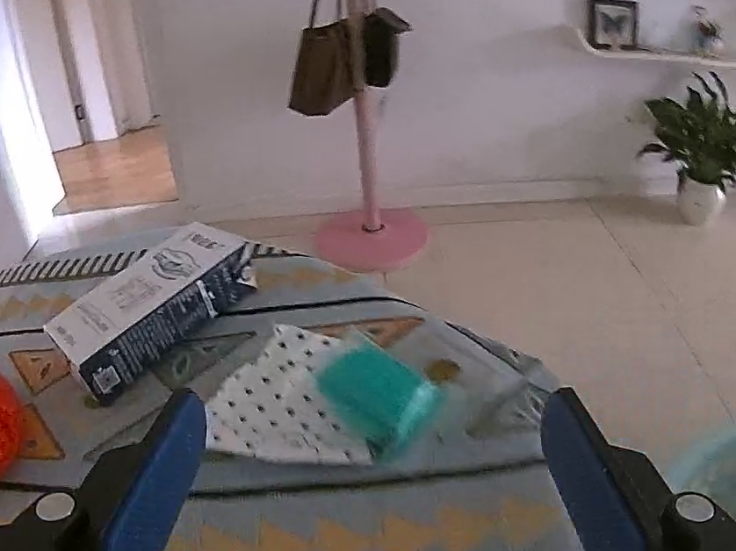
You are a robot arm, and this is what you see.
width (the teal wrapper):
5.1 centimeters
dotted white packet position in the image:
(284, 400)
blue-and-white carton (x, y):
(156, 312)
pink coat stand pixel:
(367, 132)
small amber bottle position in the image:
not visible
